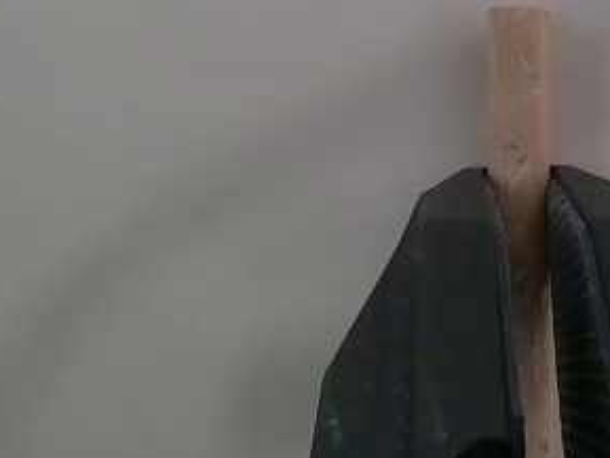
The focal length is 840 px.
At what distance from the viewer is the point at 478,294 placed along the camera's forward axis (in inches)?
2.76

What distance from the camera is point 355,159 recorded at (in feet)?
0.370

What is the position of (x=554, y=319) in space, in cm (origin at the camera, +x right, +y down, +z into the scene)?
(2.6, 1.0, 8.6)

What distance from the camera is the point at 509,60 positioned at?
9.6 cm

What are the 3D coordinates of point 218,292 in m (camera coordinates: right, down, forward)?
(-0.011, 0.008, 0.119)

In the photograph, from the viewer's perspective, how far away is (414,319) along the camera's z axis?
0.232 feet

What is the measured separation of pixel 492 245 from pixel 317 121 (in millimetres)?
45

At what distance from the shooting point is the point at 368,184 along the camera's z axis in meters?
0.113

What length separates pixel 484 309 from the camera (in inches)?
2.71

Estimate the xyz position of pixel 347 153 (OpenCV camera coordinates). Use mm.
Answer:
(6, -10, 113)

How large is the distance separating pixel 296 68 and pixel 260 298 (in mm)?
31

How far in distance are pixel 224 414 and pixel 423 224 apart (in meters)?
0.053

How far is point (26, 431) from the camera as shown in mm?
126

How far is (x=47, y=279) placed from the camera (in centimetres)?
12.3

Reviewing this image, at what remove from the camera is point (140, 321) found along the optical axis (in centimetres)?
12.1

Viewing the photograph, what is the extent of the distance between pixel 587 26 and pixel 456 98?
0.066 feet
